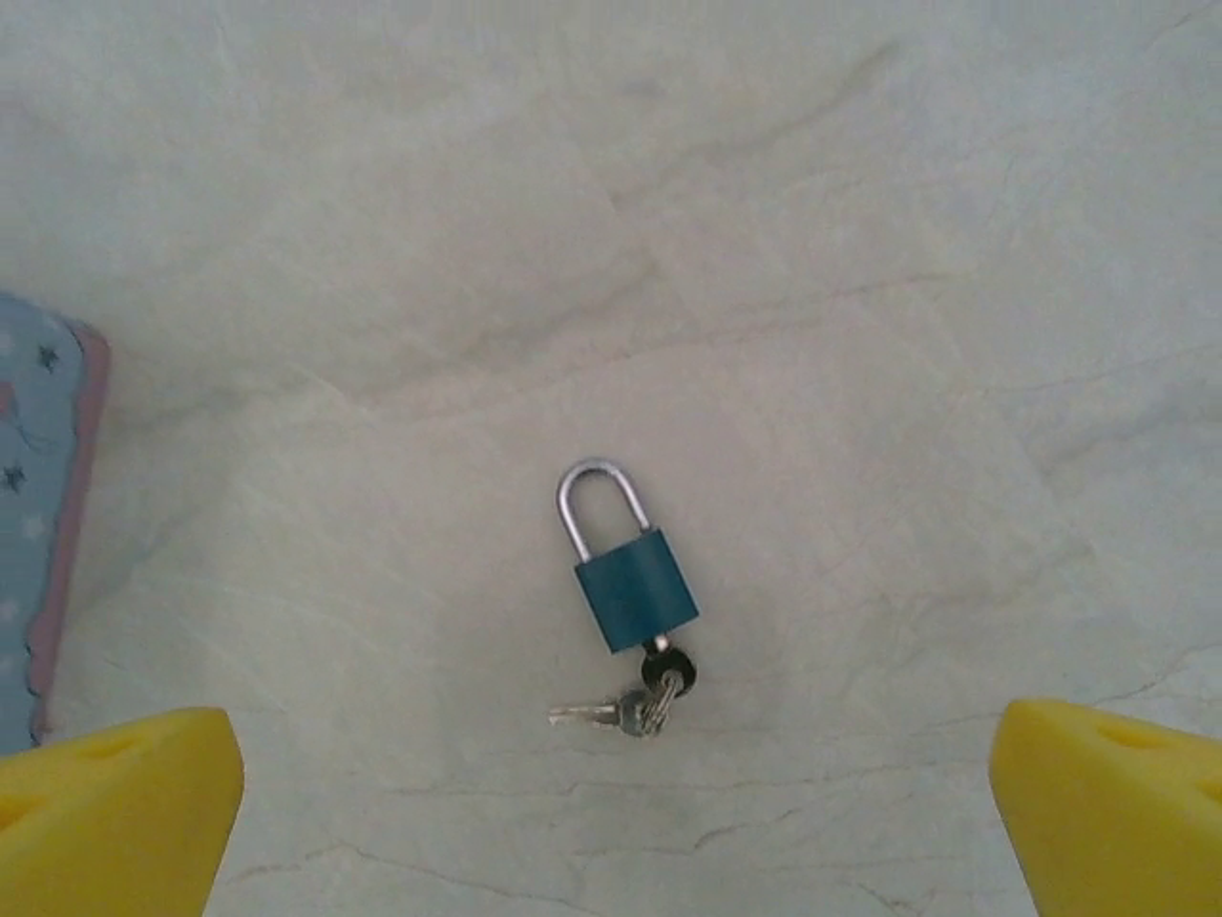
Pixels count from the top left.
Now find how far the key @ <621, 715> is from the small teal padlock @ <634, 587>. (in cm) Reply in plain English.
Between the small teal padlock @ <634, 587> and the key @ <621, 715>, the distance is 3.5 cm.
How wide is the small teal padlock where the fingers would close on it? (in cm) Reply in plain English.
Edge to edge, the small teal padlock spans 2.4 cm.
Could you tell me how long the small teal padlock is in the real world? (in cm) Reply in plain English.
The longest side of the small teal padlock is approximately 5.3 cm.
From where this photo was taken, how far away is the small teal padlock? (in cm) Reply in plain English.
The small teal padlock lies at roughly 18.8 cm from the camera.
